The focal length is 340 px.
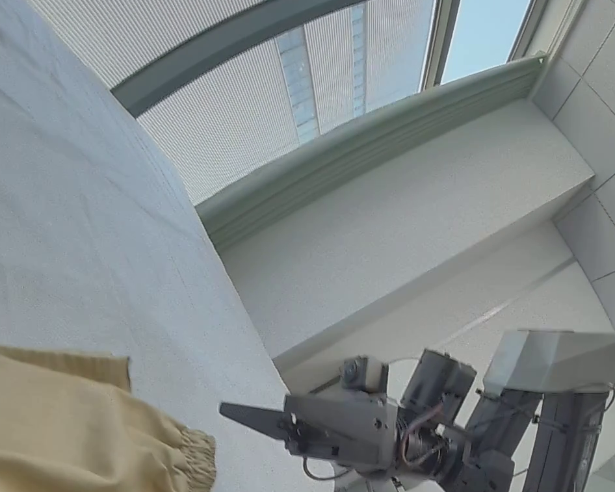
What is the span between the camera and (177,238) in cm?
78.3

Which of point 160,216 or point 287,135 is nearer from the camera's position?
point 160,216

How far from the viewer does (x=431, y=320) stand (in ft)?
8.606

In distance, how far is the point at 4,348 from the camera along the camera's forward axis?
14.0 centimetres

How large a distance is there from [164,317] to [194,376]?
94 mm

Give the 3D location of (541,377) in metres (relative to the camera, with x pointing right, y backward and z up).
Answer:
(0.227, -0.271, -0.109)

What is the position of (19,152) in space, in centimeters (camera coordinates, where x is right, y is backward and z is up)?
(-30.5, -29.9, 12.5)

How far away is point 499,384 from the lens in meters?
0.292

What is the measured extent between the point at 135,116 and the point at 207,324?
3.329 feet

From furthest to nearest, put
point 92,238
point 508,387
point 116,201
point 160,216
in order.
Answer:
point 160,216
point 116,201
point 92,238
point 508,387

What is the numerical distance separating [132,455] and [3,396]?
7.5 centimetres

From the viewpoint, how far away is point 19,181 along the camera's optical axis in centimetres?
27.5

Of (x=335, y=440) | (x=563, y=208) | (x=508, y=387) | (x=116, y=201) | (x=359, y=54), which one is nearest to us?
(x=335, y=440)

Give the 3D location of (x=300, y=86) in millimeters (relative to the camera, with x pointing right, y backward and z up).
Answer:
(-21, -1639, 779)

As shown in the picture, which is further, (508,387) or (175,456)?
(508,387)

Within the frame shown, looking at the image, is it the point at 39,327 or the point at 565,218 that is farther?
the point at 565,218

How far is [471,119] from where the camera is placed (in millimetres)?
2406

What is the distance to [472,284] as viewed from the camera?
2709 mm

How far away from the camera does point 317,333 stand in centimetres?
196.4

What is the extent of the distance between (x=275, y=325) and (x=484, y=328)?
5.870 ft

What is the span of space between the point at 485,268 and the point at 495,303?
298mm

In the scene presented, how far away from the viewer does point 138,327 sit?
1.140ft

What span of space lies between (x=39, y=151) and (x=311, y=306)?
1776 mm
